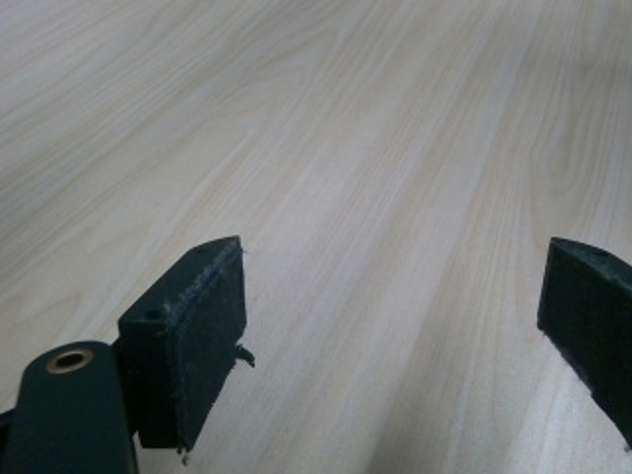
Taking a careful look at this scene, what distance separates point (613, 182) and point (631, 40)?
0.506 feet

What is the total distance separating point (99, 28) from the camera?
322 millimetres

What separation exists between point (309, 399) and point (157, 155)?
153mm

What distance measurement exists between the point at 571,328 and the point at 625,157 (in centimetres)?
17.3

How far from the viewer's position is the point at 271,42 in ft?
0.977

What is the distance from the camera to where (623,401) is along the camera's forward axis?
72 mm

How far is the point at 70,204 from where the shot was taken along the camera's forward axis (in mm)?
214

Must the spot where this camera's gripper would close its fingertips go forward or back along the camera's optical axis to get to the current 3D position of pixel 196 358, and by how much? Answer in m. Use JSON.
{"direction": "back", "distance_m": 0.038}

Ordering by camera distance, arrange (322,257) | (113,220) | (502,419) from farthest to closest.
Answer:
(113,220) > (322,257) > (502,419)

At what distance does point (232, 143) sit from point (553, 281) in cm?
18.3

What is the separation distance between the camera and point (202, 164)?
0.738 feet

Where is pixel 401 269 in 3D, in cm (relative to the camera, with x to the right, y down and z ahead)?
(3.6, 1.4, 17.7)

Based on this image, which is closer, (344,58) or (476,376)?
(476,376)

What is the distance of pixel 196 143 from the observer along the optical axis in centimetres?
23.5

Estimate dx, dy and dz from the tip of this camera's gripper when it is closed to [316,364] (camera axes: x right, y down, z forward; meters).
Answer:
(-0.020, 0.038, 0.043)

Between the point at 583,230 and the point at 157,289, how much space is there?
18.2 centimetres

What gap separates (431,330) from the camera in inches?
6.26

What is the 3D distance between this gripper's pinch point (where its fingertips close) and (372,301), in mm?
60

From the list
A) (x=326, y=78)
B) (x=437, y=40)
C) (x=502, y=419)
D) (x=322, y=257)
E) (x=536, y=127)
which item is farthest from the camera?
(x=437, y=40)

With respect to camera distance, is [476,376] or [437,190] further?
[437,190]

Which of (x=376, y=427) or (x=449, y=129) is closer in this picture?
(x=376, y=427)

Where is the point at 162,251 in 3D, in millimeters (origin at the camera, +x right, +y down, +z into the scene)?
(-66, 6, 192)

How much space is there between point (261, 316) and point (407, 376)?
6.0 centimetres

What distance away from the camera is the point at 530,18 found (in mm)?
302

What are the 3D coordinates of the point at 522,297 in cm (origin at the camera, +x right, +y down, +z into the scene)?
(8.3, 2.4, 16.4)

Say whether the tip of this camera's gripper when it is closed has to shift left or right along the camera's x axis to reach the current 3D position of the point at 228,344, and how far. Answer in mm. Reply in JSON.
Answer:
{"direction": "left", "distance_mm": 38}

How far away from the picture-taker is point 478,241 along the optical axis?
18.2cm
